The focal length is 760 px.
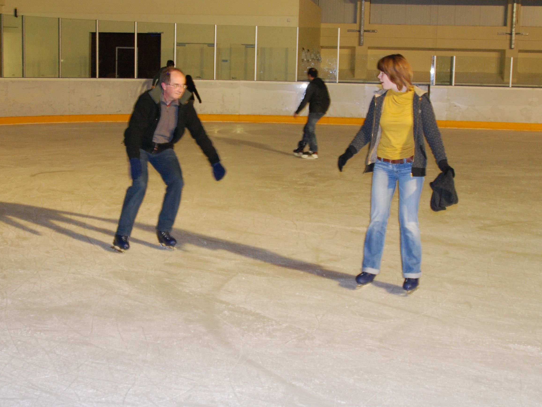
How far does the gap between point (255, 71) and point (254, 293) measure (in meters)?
15.7

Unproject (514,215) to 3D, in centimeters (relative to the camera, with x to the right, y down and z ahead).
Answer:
(232, 11, 741)

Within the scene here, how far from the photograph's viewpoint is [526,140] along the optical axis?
15860 millimetres

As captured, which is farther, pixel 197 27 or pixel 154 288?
pixel 197 27

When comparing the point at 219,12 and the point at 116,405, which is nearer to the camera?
the point at 116,405

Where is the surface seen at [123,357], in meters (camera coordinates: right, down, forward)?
(-0.68, 0.71, 3.51)

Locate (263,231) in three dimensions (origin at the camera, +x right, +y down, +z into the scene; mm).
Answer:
(-65, 235, 6436)

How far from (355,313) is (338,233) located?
7.04 ft

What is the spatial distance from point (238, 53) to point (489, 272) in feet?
50.0

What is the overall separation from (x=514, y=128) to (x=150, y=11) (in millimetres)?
11232

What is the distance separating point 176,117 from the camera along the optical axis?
5.51 meters

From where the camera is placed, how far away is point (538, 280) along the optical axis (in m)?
5.15

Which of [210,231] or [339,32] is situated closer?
[210,231]

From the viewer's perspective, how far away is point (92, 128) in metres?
16.0

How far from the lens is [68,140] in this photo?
13.2 metres

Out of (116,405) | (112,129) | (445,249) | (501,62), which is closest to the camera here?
(116,405)

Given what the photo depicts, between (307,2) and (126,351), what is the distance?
22329 mm

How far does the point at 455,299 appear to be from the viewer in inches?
183

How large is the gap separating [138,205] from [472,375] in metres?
2.87

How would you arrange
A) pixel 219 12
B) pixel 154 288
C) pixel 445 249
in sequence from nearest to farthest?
pixel 154 288
pixel 445 249
pixel 219 12

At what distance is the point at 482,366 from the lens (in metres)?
3.58

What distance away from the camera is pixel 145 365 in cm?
341

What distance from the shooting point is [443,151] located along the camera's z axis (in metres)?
4.45
